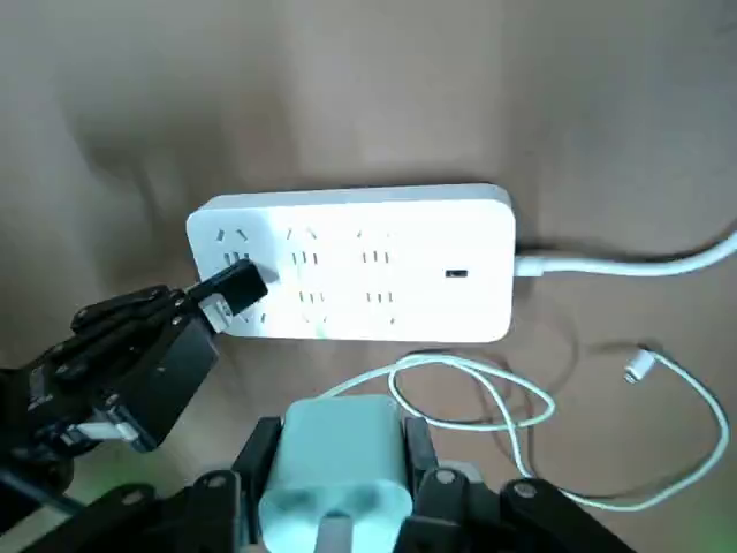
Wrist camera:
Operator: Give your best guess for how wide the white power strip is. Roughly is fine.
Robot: The width of the white power strip is 9 centimeters.
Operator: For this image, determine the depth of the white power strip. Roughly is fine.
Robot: The image puts the white power strip at a depth of 24 centimeters.
